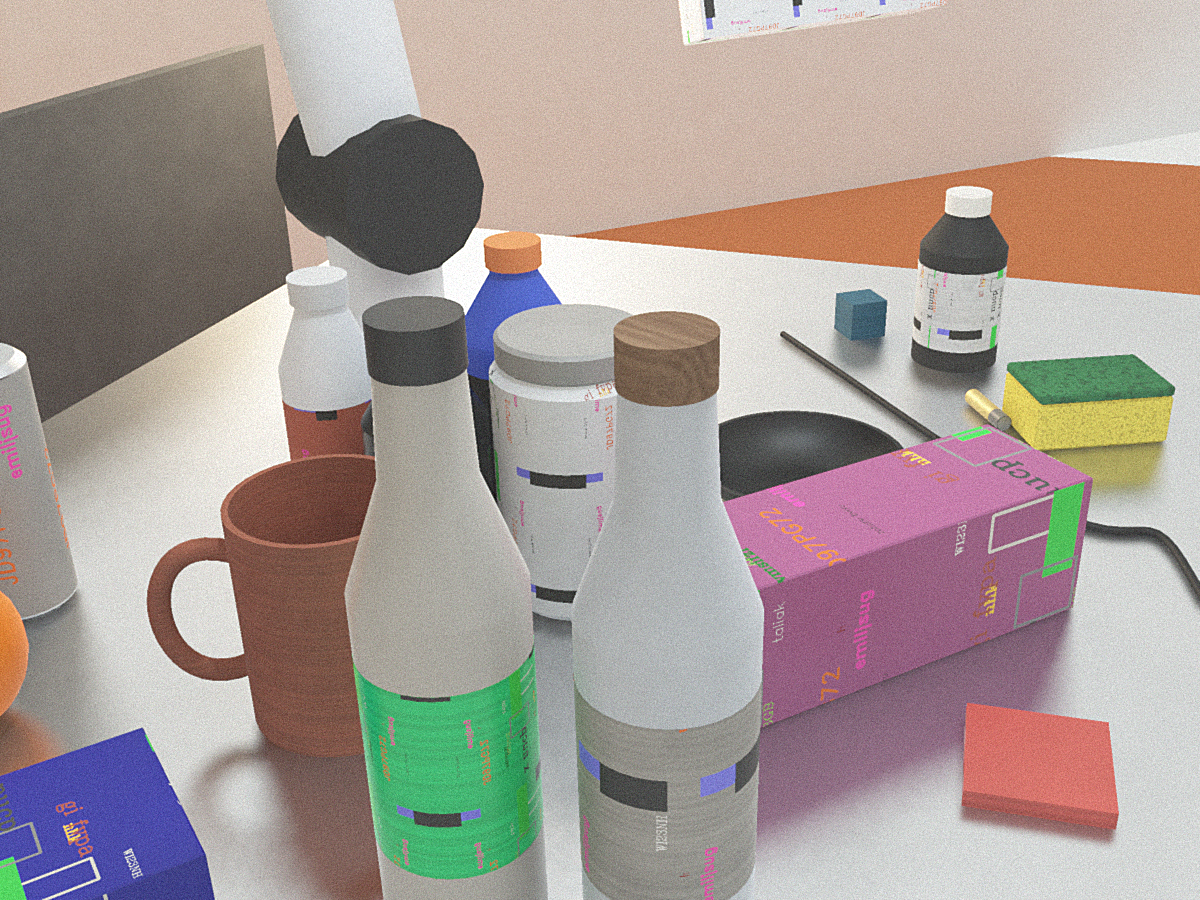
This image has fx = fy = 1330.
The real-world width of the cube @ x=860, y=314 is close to 3.6 cm.
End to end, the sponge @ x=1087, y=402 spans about 9.9 cm.
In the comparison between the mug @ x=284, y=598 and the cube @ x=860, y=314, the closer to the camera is the mug.
